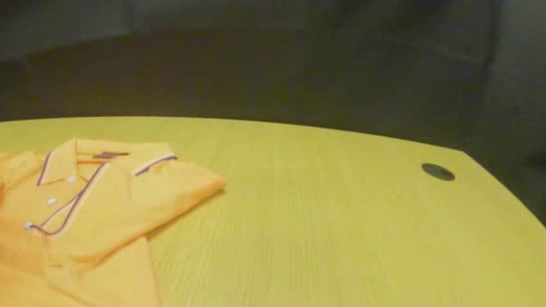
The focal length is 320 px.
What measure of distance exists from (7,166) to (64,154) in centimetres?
8.1

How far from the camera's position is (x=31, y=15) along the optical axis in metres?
0.45

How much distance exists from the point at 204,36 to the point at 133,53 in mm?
133

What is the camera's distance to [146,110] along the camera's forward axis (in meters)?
0.54

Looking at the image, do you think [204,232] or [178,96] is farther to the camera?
[178,96]

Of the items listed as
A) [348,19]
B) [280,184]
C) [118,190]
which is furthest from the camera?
[348,19]

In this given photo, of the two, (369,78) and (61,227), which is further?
(369,78)

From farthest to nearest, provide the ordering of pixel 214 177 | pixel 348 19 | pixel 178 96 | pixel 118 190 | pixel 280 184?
pixel 178 96
pixel 348 19
pixel 280 184
pixel 214 177
pixel 118 190

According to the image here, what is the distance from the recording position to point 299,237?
0.24 metres

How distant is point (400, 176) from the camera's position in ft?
1.26

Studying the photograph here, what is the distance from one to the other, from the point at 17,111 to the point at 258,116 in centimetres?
54.7

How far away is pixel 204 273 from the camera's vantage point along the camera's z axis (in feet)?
0.62

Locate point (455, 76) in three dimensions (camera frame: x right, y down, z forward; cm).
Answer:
(34.5, -18.0, 49.4)

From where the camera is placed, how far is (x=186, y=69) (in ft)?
1.66

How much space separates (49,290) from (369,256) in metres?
0.24

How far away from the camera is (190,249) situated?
0.21 metres

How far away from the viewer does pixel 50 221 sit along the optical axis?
20.0 centimetres

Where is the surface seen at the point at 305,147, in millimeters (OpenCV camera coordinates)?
(46, -11, 442)

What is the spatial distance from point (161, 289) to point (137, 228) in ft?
0.20

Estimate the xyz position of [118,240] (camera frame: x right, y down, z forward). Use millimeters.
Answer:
(-110, 68, 192)

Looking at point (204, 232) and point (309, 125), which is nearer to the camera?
point (204, 232)

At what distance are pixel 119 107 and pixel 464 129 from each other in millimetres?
668

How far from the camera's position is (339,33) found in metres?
0.48
